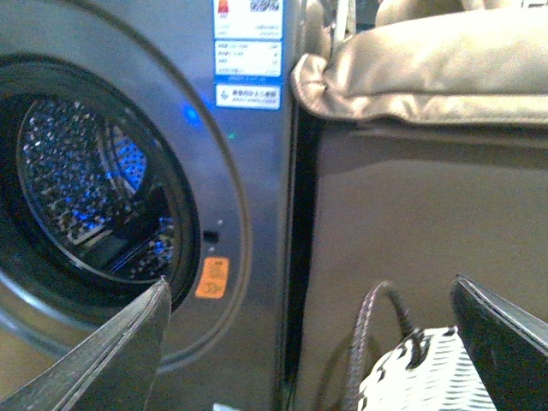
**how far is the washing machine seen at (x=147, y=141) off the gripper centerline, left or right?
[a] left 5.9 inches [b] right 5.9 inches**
[a]

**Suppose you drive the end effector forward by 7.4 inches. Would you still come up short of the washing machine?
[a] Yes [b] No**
[a]

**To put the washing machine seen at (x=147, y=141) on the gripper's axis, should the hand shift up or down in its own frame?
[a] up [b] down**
[b]

